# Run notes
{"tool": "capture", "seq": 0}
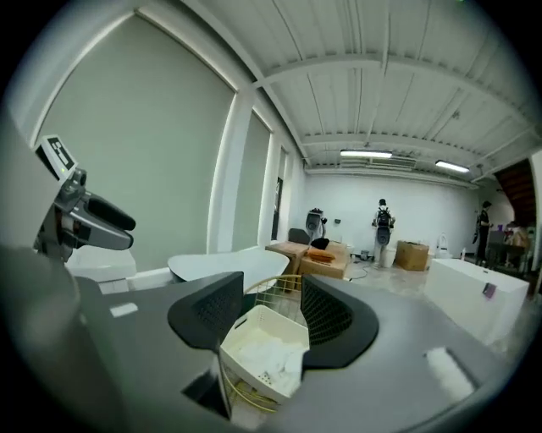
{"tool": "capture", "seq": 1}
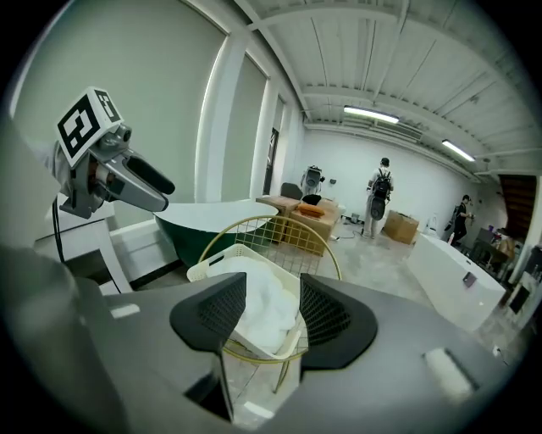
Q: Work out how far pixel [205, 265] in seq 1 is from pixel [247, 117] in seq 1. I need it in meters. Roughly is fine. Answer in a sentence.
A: Going straight from pixel [205, 265] in seq 1 to pixel [247, 117] in seq 1 covers 1.8 m.
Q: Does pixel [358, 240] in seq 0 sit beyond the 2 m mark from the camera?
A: yep
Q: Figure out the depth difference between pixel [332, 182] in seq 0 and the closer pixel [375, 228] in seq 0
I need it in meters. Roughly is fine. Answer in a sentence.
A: Subtracting the depth of pixel [375, 228] in seq 0 from that of pixel [332, 182] in seq 0 gives 0.7 m.
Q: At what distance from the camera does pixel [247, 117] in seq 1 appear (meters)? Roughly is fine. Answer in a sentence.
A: Pixel [247, 117] in seq 1 has a depth from the camera of 1.5 m.
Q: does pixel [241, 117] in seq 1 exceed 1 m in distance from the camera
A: yep
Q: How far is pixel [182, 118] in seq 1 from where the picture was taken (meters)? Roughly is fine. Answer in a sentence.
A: From the lens, pixel [182, 118] in seq 1 is about 0.8 m away.
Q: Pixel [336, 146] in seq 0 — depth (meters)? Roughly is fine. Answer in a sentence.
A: Along the camera's viewing axis, pixel [336, 146] in seq 0 is 2.7 m out.
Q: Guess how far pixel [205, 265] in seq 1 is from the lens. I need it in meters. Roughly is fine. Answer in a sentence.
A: Pixel [205, 265] in seq 1 is at a depth of 0.4 m.
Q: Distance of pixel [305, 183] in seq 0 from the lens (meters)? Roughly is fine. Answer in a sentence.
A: The picture puts pixel [305, 183] in seq 0 at a depth of 3.9 m.
